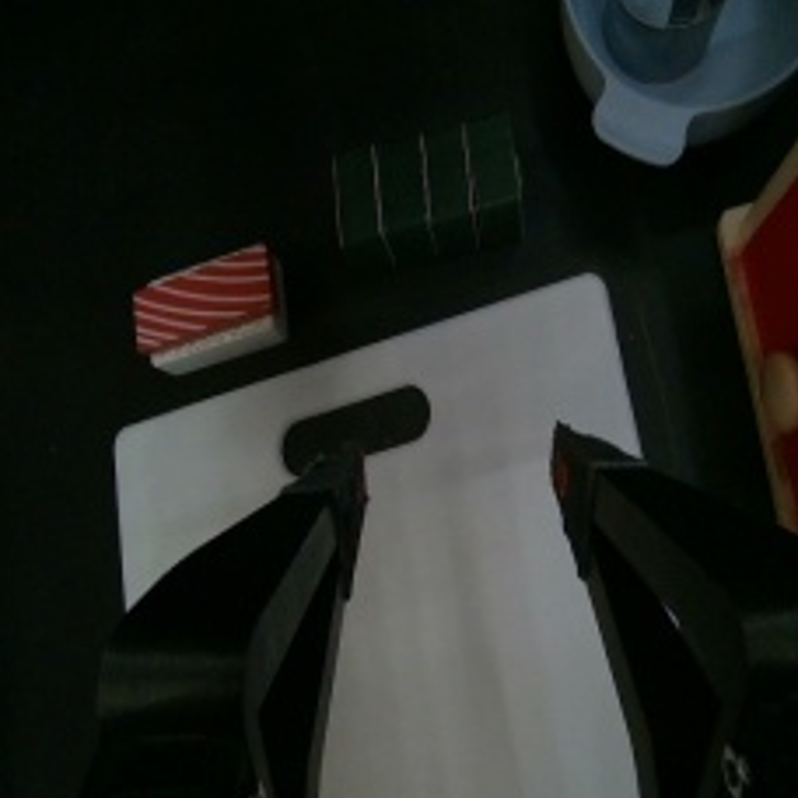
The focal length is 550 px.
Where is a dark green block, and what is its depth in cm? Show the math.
Pixel: (491, 145)
Edges: (475, 184), (520, 179)
Span in pixels = √((520 − 475)² + (184 − 179)²) = 45 px
Physical span ≈ 2.0 cm
Distance from the camera = focal length × physical span ÷ span in pixels = 550 × 2.0 ÷ 45 = 24.4 cm
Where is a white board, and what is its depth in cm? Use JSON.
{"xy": [474, 698], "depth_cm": 26.1}
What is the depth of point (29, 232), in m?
0.337
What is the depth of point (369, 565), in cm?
27.8
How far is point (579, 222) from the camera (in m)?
0.288
